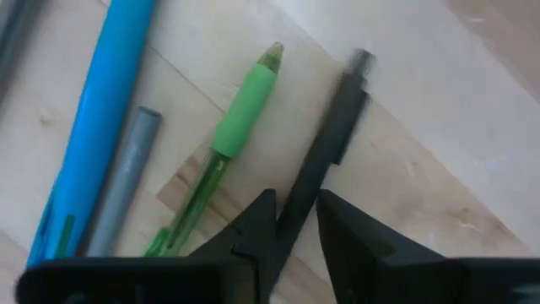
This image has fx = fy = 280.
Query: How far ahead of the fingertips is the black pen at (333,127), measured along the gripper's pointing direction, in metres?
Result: About 0.006m
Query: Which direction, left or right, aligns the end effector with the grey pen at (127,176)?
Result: Left
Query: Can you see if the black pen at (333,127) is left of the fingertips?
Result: No
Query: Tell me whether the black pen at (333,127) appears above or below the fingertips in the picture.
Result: Above
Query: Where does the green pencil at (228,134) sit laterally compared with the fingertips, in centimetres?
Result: 2.7cm left
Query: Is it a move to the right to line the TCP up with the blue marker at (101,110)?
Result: No
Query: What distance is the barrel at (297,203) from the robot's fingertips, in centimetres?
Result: About 0.4cm
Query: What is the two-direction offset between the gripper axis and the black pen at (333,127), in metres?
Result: 0.013m right; 0.029m up
